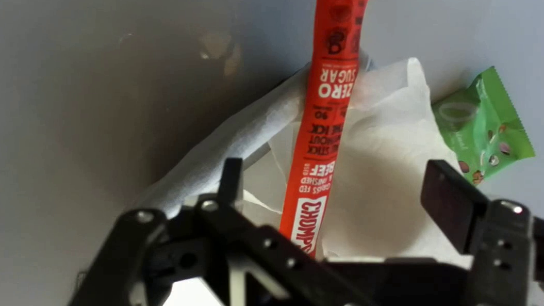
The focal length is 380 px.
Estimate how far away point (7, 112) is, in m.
0.25
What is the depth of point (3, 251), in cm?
26.3
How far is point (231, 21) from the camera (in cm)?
27.6
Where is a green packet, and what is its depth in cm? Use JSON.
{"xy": [481, 128], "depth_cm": 32.1}
